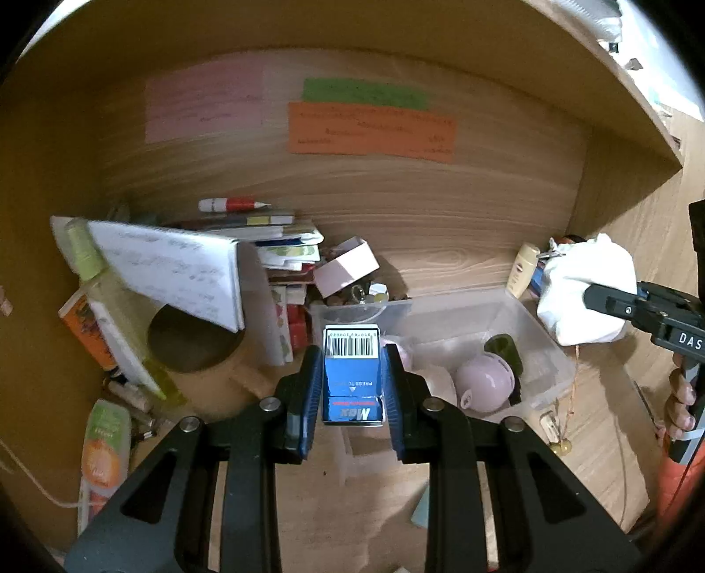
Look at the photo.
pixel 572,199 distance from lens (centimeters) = 38.1
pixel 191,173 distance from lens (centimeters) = 25.7
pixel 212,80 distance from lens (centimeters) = 20.1
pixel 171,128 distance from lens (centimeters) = 21.8
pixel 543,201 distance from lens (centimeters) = 37.6
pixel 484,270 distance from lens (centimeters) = 43.6
